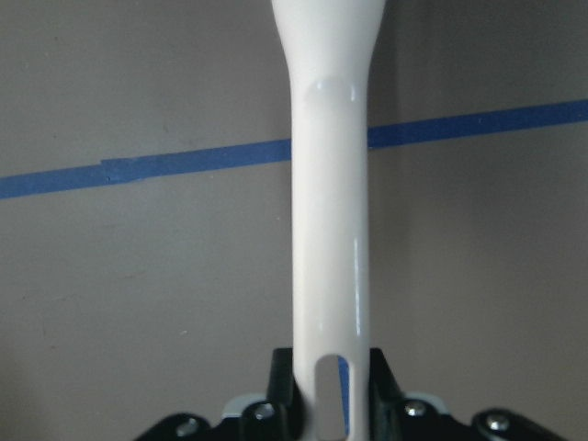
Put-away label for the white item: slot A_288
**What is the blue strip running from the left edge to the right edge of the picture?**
It is a strip of blue tape stuck to the grey surface.

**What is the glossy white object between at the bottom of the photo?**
It is between the black fingers of the gripper.

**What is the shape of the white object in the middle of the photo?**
It is long and narrow, with rounded edges and a wider end at the top.

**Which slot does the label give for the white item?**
The label gives slot A_288.

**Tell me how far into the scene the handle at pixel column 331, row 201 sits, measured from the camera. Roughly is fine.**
~131 mm

